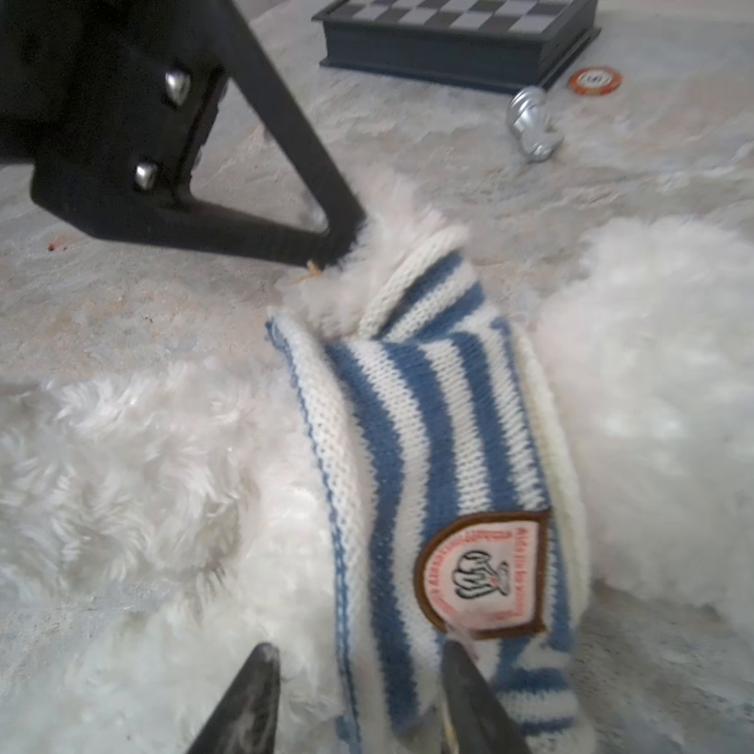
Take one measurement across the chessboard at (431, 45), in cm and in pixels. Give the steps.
True size ~ 24.7 cm
Edges: (327, 45), (586, 45)
Size in the image = 586 - 327 = 259 px
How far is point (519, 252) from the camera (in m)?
0.28
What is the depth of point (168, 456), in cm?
11.9
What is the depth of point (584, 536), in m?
0.12
